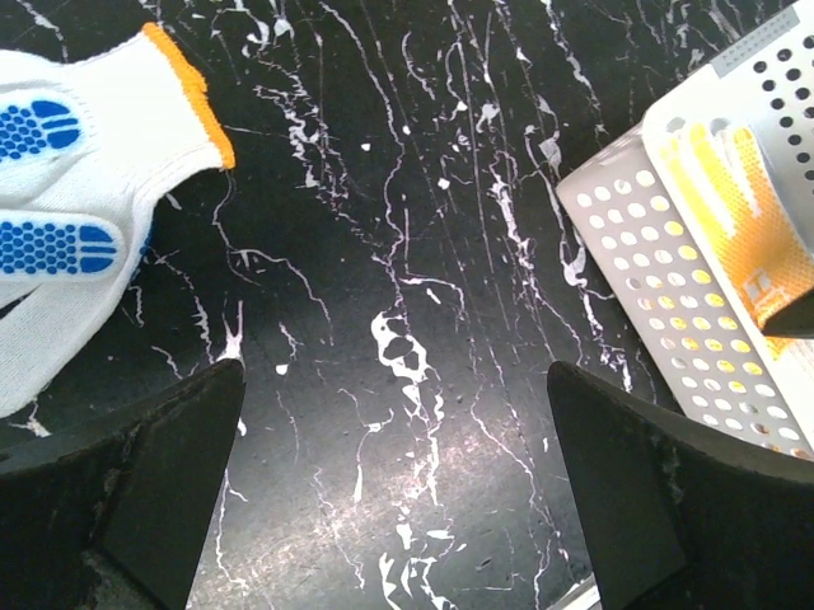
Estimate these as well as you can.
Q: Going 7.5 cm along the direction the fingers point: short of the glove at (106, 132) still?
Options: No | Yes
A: Yes
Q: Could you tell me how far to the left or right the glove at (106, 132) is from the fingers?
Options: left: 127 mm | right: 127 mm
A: left: 127 mm
